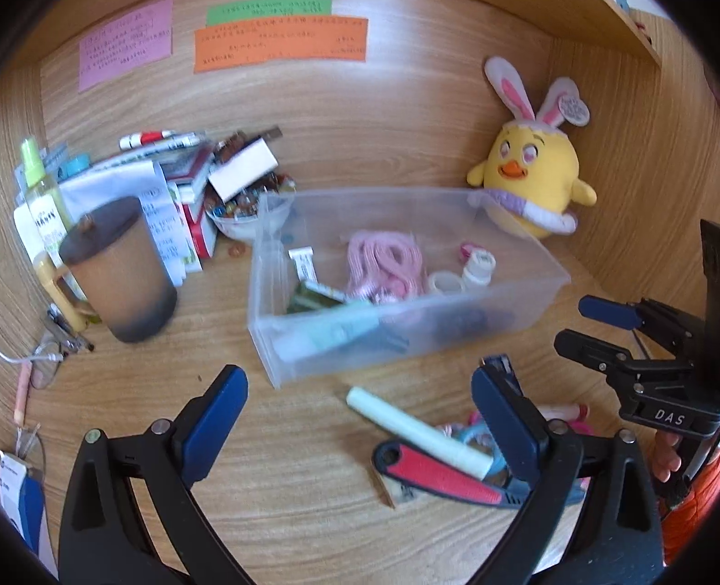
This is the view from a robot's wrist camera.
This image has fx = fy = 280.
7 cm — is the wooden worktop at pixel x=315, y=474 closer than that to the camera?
No.

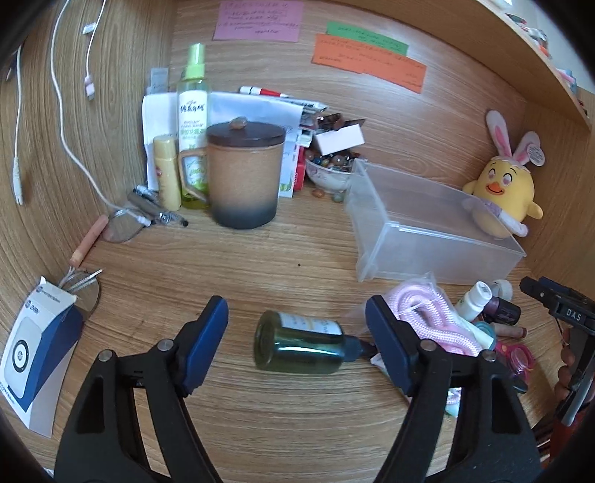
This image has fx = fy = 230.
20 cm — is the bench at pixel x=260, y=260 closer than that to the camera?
No.

